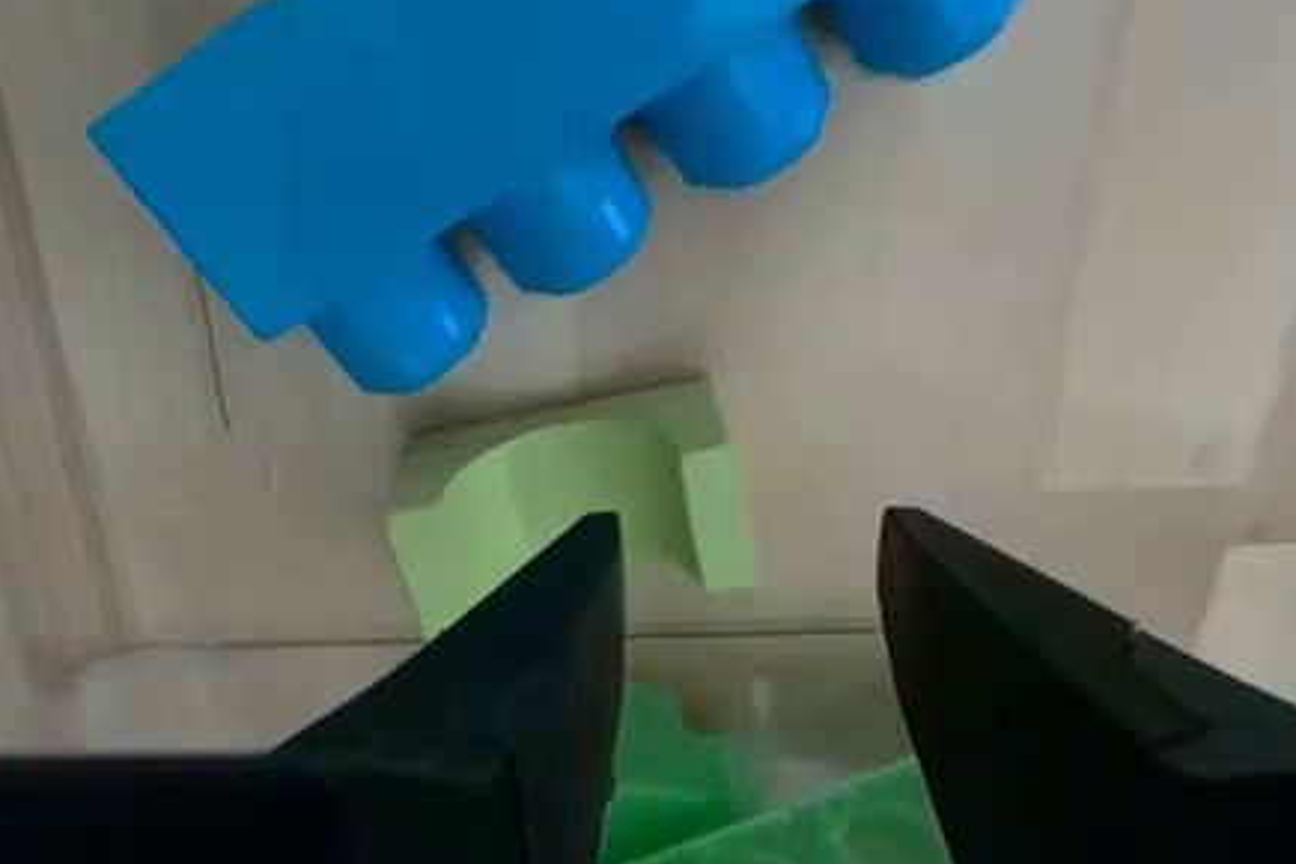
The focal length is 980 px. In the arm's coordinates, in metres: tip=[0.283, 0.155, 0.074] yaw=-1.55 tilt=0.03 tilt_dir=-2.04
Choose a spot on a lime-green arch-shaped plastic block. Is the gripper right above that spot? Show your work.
Lime-green arch-shaped plastic block: at (630, 454)
Spot straight below the gripper: (703, 343)
Offset right in the image ~ -0.014 m
Offset up in the image ~ -0.018 m
Image right, in the arm's axes = (cos(yaw), sin(yaw)) = (cos(-1.55), sin(-1.55)) = (0.021, -1.000)
Image up, in the arm's axes = (-sin(yaw), cos(yaw)) = (1.000, 0.021)
Move = offset right * image right + offset up * image up = -0.014 * (0.021, -1.000) + (-0.018) * (1.000, 0.021) = (-0.018, 0.014) m
New position = tip + move = (0.283, 0.155) + (-0.018, 0.014) = (0.265, 0.169) m
Length of the move = sqrt((-0.018)**2 + 0.014**2) = 0.023 m
Lined up (within 0.02 m)? 0.023 >= 0.02, so no
